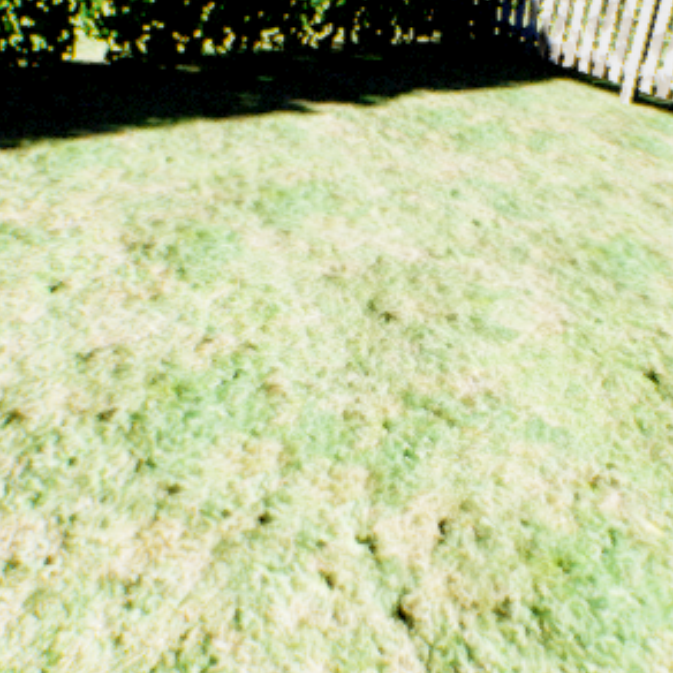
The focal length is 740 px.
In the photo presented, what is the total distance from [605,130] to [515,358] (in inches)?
152

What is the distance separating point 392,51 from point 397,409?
20.3 ft

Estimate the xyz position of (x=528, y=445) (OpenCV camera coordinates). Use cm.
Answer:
(72, 40, 266)

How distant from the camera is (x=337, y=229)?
412cm

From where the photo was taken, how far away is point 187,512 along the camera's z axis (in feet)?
7.78

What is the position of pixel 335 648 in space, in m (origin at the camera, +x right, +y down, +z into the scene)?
(0.01, 0.82, 1.98)

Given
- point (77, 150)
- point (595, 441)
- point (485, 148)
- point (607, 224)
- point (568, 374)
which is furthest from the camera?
point (485, 148)

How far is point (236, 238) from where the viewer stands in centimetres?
396

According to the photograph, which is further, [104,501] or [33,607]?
[104,501]

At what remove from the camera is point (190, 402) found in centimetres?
282

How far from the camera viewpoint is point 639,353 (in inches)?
126

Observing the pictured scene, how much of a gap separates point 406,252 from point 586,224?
127 centimetres

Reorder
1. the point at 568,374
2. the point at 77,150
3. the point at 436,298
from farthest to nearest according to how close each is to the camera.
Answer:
the point at 77,150 > the point at 436,298 > the point at 568,374

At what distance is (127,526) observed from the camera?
232cm

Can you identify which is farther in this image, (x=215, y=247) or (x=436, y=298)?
(x=215, y=247)

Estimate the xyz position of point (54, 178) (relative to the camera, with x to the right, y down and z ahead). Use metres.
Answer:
(-1.56, -0.91, 4.48)

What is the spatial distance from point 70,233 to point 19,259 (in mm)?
319

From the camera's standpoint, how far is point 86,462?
2.55m

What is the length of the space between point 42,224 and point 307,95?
9.85ft

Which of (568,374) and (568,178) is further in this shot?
(568,178)

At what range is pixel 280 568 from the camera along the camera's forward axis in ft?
7.20

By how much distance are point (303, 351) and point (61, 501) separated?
42.8 inches

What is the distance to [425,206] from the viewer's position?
4.47m
